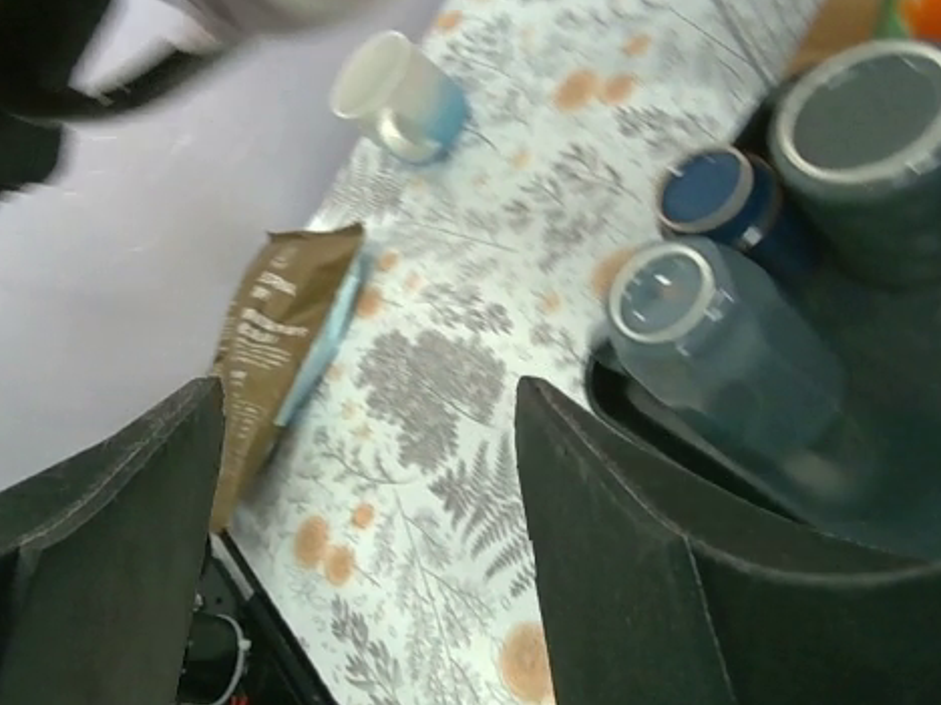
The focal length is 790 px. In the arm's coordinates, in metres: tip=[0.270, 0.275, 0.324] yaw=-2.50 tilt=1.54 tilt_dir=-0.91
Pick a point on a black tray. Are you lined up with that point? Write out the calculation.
Black tray: at (911, 475)
Where the gripper would land if lowered straight down: (885, 668)
Gap right in the picture ≈ 0.039 m
Gap up in the picture ≈ 0.073 m
Picture right, in the arm's axes = (cos(yaw), sin(yaw)) = (cos(-2.50), sin(-2.50)) = (-0.801, -0.598)
Picture up, in the arm's axes = (-sin(yaw), cos(yaw)) = (0.598, -0.801)
Move = gap right · picture right + gap up · picture up = 0.039 · (-0.801, -0.598) + 0.073 · (0.598, -0.801) = (0.012, -0.082) m
Target = tip + move = (0.270, 0.275) + (0.012, -0.082) = (0.282, 0.193) m
Length of the move = √(0.012² + (-0.082)²) = 0.083 m
Lined up (within 0.02 m)? 0.083 ≥ 0.02, so no
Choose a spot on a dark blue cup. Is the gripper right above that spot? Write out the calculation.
Dark blue cup: at (720, 193)
Where the gripper would land if lowered straight down: (885, 668)
Gap right in the picture ≈ 0.023 m (as if seen from straight overhead; perspective puts the point's pixel left of the landing spot)
Gap up in the picture ≈ 0.198 m
Picture right, in the arm's axes = (cos(yaw), sin(yaw)) = (cos(-2.50), sin(-2.50)) = (-0.801, -0.598)
Picture up, in the arm's axes = (-sin(yaw), cos(yaw)) = (0.598, -0.801)
Move = gap right · picture right + gap up · picture up = 0.023 · (-0.801, -0.598) + 0.198 · (0.598, -0.801) = (0.100, -0.172) m
Target = tip + move = (0.270, 0.275) + (0.100, -0.172) = (0.370, 0.103) m
Length of the move = √(0.100² + (-0.172)²) = 0.199 m
Lined up (within 0.02 m)? 0.199 ≥ 0.02, so no
